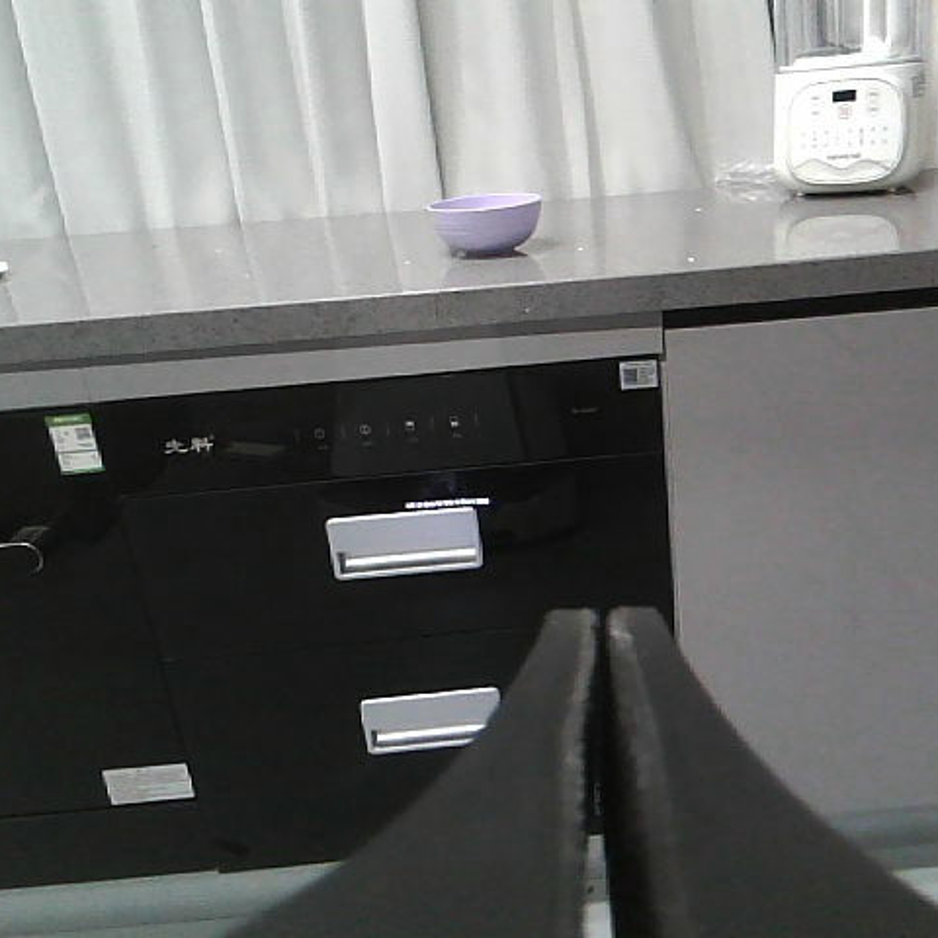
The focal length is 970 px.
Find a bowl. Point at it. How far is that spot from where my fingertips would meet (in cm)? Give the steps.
Where the fingertips would meet: pixel (604, 681), depth ≈ 12.0 cm
Bowl: pixel (491, 223), depth ≈ 107.1 cm
Ahead = object depth − fingertip depth = 107.1 − 12.0 = 95.1 cm
Right of the fingertips ≈ -12.4 cm
Down from the fingertips ≈ -26.8 cm
Straight-line distance = √(ahead² + right² + down²) = √(95.1² + (-12.4)² + (-26.8)²) = 99.6 cm
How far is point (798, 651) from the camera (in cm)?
115.0
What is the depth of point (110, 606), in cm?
108.4
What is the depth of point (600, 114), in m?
1.540
